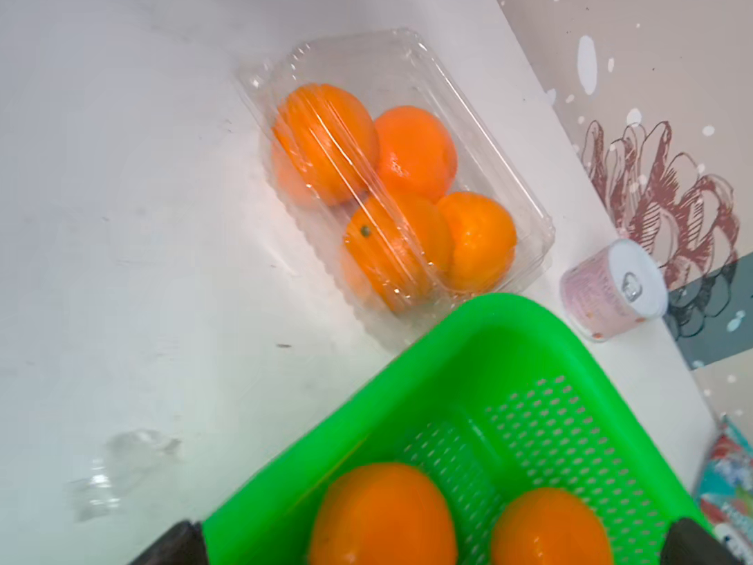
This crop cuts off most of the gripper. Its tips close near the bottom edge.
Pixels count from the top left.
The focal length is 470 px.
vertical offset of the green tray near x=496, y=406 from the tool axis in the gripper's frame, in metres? Down: 0.128 metres.
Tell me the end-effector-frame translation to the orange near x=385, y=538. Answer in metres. Left: 0.024 metres, down: 0.110 metres, forward: 0.081 metres.
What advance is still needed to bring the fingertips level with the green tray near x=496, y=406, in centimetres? Roughly 18.7 centimetres.
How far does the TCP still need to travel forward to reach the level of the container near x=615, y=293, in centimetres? Roughly 29.5 centimetres.
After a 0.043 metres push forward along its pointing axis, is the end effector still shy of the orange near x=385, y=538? Yes.
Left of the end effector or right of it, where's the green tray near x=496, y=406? Right.
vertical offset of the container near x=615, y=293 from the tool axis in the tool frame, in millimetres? Down: 103 millimetres.
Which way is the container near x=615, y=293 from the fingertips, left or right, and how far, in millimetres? Right: 154 millimetres.
